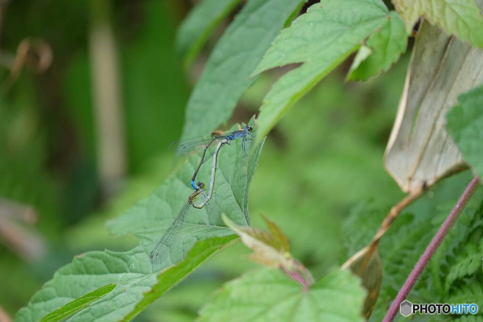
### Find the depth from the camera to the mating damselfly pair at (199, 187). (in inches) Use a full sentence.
The depth of the mating damselfly pair at (199, 187) is 7.9 in.

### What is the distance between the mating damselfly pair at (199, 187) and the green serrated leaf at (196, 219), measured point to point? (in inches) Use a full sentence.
The vector from the mating damselfly pair at (199, 187) to the green serrated leaf at (196, 219) has a length of 0.5 in.

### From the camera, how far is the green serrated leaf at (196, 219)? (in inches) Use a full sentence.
Relative to the camera, the green serrated leaf at (196, 219) sits at a depth of 7.5 in.

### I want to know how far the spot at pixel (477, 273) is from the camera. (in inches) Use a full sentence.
From where the picture was taken, the spot at pixel (477, 273) is about 6.9 in away.

